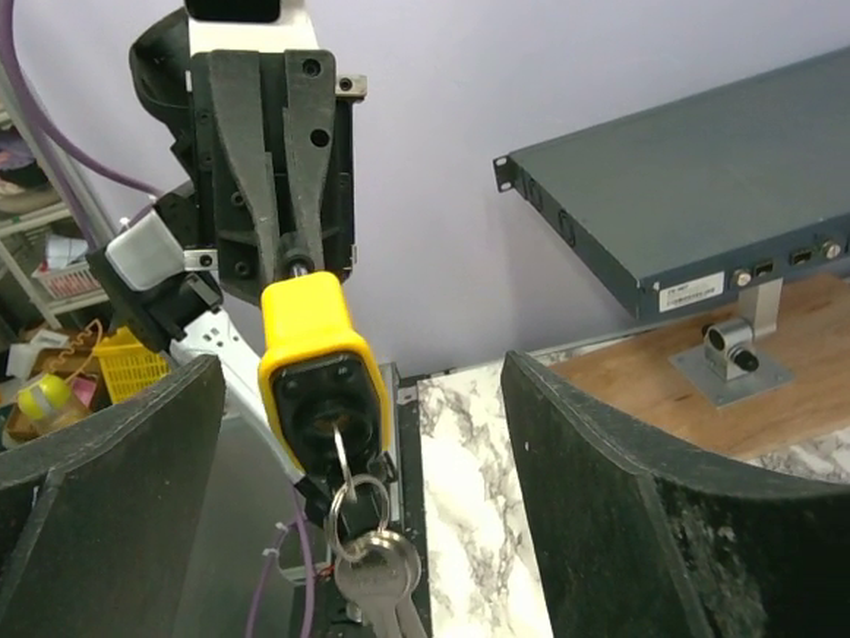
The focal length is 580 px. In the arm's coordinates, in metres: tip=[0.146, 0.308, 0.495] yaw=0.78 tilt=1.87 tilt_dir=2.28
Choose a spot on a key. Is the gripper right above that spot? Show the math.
Key: at (373, 583)
Going straight down, the gripper lands at: (362, 365)
Error right in the picture ≈ -0.006 m
Error up in the picture ≈ -0.036 m
Picture right, in the arm's axes = (cos(yaw), sin(yaw)) = (cos(0.78), sin(0.78)) = (0.711, 0.703)
Picture up, in the arm's axes = (-sin(yaw), cos(yaw)) = (-0.703, 0.711)
Move = error right × picture right + error up × picture up = -0.006 × (0.711, 0.703) + (-0.036) × (-0.703, 0.711) = (0.021, -0.030) m
Target = tip + move = (0.146, 0.308) + (0.021, -0.030) = (0.167, 0.278) m
Distance to move = √(0.021² + (-0.030)²) = 0.037 m
Lined up (within 0.02 m)? 0.037 ≥ 0.02, so no
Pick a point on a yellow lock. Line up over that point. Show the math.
Yellow lock: at (321, 382)
Going straight down, the gripper lands at: (362, 365)
Error right in the picture ≈ -0.007 m
Error up in the picture ≈ -0.014 m
Picture right, in the arm's axes = (cos(yaw), sin(yaw)) = (cos(0.78), sin(0.78)) = (0.711, 0.703)
Picture up, in the arm's axes = (-sin(yaw), cos(yaw)) = (-0.703, 0.711)
Move = error right × picture right + error up × picture up = -0.007 × (0.711, 0.703) + (-0.014) × (-0.703, 0.711) = (0.005, -0.015) m
Target = tip + move = (0.146, 0.308) + (0.005, -0.015) = (0.151, 0.293) m
Distance to move = √(0.005² + (-0.015)²) = 0.016 m
Already lined up (within 0.02 m)? 0.016 < 0.02, so yes
